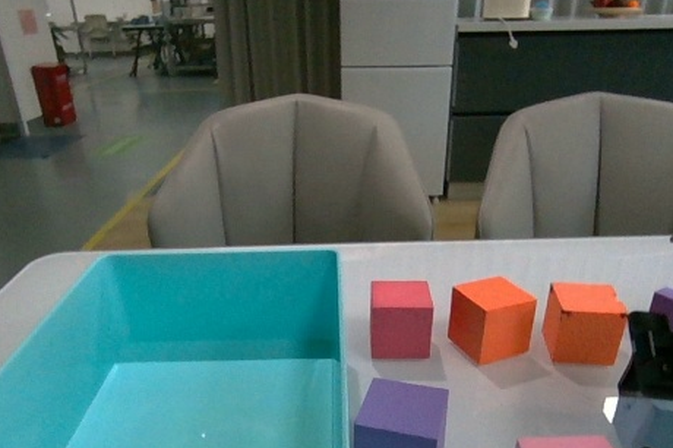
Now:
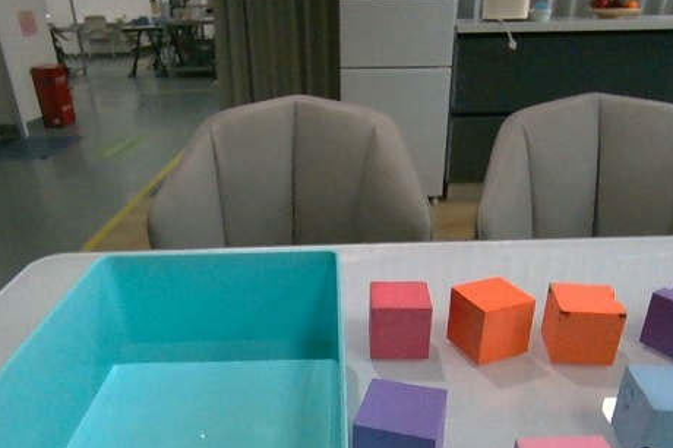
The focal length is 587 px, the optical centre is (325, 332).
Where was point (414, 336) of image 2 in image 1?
[415, 335]
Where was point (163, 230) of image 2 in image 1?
[163, 229]
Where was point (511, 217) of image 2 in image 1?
[512, 216]
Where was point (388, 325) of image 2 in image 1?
[389, 324]
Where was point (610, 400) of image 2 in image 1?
[612, 400]
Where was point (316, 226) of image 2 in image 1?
[317, 225]
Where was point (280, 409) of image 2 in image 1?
[280, 408]
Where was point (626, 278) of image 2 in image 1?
[628, 278]
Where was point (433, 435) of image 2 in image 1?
[435, 435]
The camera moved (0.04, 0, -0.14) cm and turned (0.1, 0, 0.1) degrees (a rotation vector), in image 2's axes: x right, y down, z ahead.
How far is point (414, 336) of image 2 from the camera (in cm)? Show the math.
Same point in image 1: (415, 335)
Lens distortion: small
Without the rotation = (415, 335) rotated by (-0.1, 0, -0.1) degrees = (415, 336)
Disparity in x = 415 - 414 = 1 px, too small to triangulate
Depth by eye ≈ 56.9 cm
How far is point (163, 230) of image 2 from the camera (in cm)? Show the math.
Same point in image 1: (163, 229)
Lens distortion: small
Without the rotation = (163, 229) rotated by (-0.1, 0, -0.1) degrees = (163, 230)
Disparity in x = 163 - 163 = 0 px, too small to triangulate
Depth by eye ≈ 97.6 cm
